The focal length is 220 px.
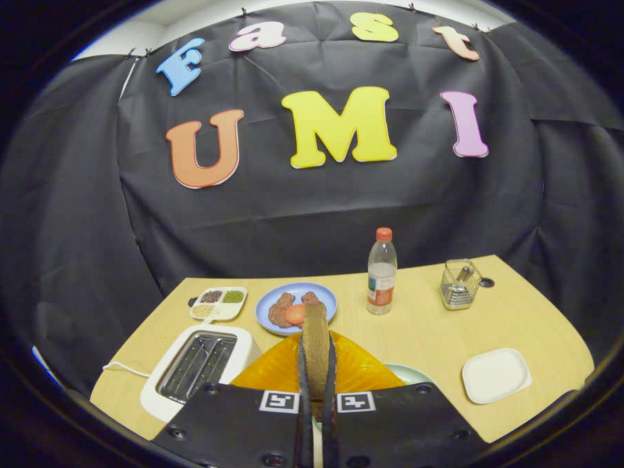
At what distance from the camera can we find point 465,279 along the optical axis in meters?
0.391

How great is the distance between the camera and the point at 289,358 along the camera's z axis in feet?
0.334

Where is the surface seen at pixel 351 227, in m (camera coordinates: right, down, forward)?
(0.138, -0.028, 0.767)

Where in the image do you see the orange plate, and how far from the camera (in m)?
(356,369), 0.088 m

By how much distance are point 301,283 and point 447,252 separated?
603 mm

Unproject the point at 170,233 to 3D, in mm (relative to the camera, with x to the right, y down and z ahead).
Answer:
(-576, -5, 773)

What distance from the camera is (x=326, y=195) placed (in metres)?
0.745

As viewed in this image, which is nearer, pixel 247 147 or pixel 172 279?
pixel 247 147

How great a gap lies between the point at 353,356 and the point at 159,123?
1029 millimetres

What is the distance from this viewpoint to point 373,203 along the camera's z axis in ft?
2.421

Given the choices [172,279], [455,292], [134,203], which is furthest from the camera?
[172,279]

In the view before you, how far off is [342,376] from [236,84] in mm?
928

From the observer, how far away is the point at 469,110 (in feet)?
1.793

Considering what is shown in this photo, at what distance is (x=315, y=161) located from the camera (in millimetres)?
716

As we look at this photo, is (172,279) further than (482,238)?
Yes

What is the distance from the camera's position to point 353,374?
83mm

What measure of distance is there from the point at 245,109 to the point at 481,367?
3.438 ft

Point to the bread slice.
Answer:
(315, 342)

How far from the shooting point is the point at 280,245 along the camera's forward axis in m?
0.802

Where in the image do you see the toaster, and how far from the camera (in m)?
(197,369), 0.217 m
